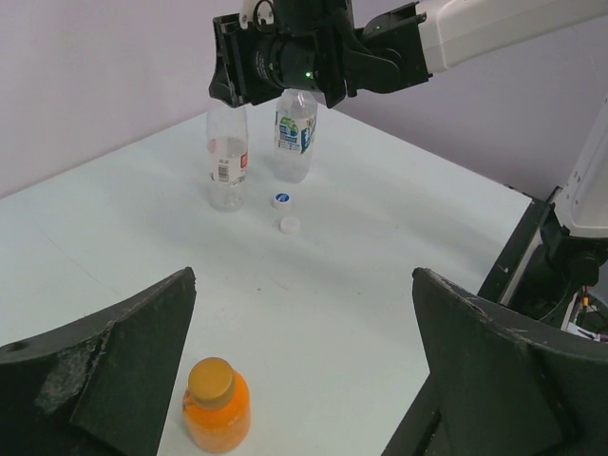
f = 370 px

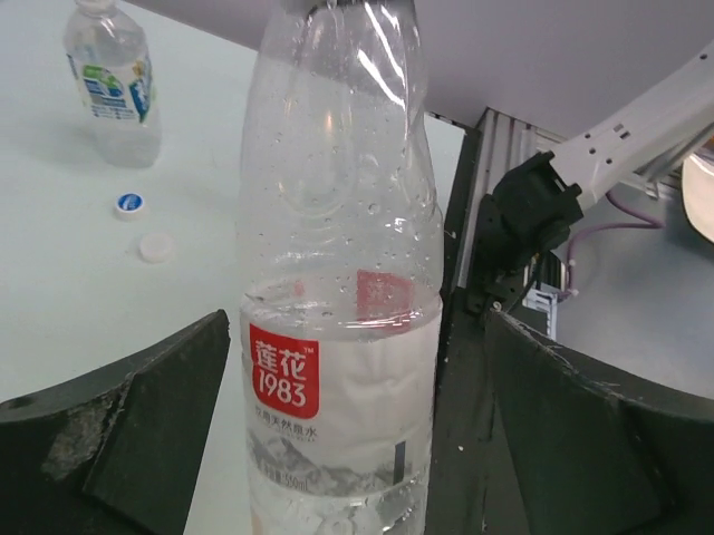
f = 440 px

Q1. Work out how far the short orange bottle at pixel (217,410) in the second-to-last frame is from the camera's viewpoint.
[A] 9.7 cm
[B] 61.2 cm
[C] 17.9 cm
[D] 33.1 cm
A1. D

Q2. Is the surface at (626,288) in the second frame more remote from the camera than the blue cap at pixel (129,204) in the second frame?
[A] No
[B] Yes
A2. B

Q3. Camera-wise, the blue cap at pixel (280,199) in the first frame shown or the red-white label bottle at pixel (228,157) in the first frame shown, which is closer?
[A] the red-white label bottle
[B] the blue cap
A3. A

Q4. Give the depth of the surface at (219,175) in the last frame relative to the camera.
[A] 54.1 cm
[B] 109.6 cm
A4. A

